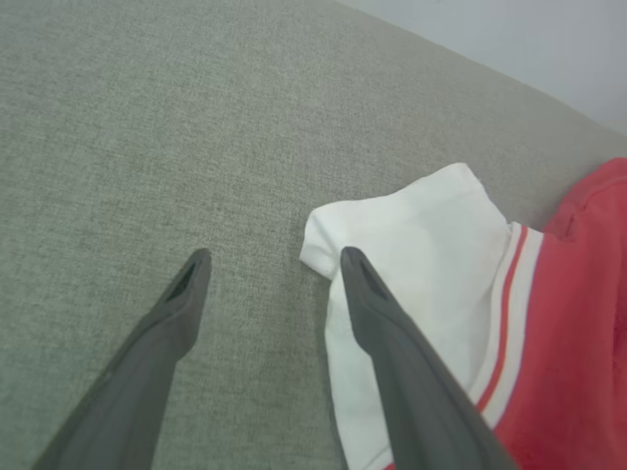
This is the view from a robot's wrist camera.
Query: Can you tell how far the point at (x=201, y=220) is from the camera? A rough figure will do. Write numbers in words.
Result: Five inches
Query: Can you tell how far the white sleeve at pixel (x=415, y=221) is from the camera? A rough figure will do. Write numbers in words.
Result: Seven inches
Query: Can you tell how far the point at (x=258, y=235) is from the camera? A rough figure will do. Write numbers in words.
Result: Five inches
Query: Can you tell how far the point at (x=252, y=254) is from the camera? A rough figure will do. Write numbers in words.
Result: Five inches
